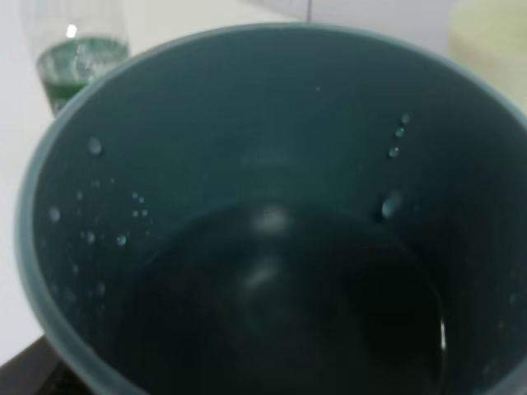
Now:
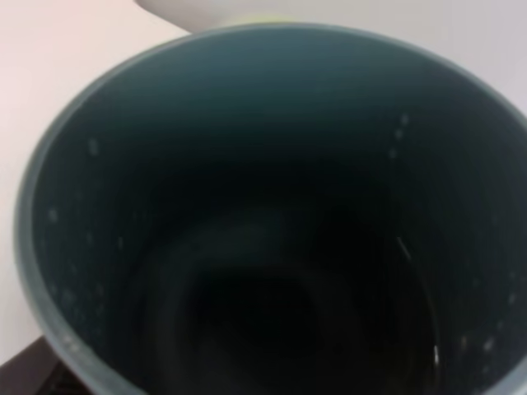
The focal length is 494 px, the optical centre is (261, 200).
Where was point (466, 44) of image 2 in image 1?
out of view
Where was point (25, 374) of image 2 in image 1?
on the gripper
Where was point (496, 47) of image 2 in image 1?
out of view
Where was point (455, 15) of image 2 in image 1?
out of view
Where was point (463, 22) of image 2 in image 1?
out of view
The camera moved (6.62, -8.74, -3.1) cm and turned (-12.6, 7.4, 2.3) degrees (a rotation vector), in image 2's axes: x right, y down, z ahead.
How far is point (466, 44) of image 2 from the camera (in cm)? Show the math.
In image 1: out of view, so can't triangulate
Depth by eye ≈ 40.2 cm
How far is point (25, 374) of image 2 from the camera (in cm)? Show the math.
In image 1: it moves with the camera, so can't triangulate
Depth by eye ≈ 8.1 cm
